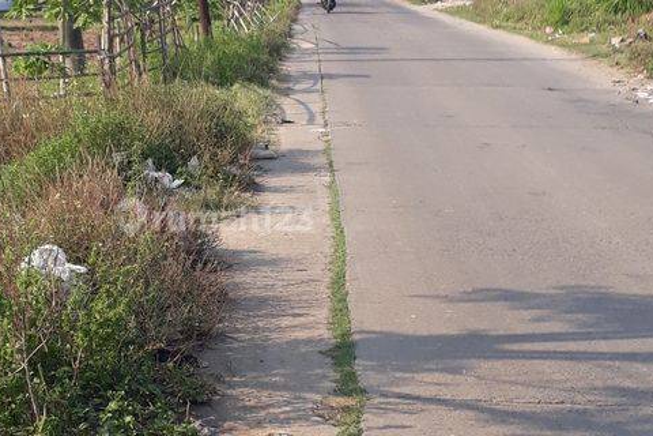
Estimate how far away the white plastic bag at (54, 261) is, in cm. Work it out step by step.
Endpoints: (29, 254), (88, 271)
Physical span ≈ 30.2 cm
Span in pixels = √((88 - 29)² + (271 - 254)²) = 61 px
Focal length ≈ 1210 px
Depth = focal length · physical span / span in pixels = 1210 · 30.2 / 61 = 599.0 cm
